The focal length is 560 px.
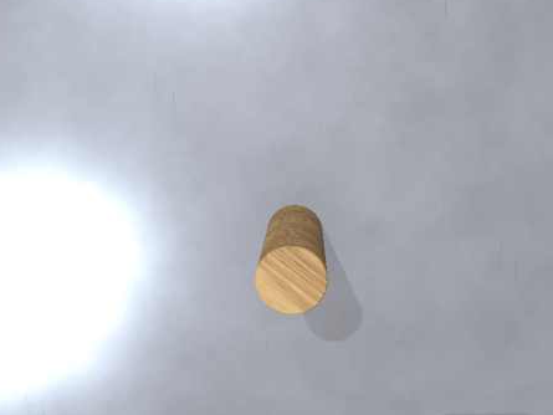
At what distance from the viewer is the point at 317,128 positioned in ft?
1.048

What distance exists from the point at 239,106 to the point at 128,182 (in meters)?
0.080

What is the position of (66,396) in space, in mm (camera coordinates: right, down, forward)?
(-138, 124, 366)

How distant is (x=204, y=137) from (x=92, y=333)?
145mm

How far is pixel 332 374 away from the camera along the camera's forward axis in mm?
353

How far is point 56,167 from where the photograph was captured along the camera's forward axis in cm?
33.2

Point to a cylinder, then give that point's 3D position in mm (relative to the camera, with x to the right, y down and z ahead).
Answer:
[292,262], at (7, 25, 249)

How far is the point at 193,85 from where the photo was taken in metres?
0.318

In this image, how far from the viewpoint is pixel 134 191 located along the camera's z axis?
0.333 m

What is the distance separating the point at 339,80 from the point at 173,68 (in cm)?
9.3

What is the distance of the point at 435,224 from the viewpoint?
0.328m

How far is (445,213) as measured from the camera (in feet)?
1.071

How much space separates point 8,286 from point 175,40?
0.184 meters

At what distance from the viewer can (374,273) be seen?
1.105 feet

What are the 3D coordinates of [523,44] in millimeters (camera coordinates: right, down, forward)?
(134, -89, 304)
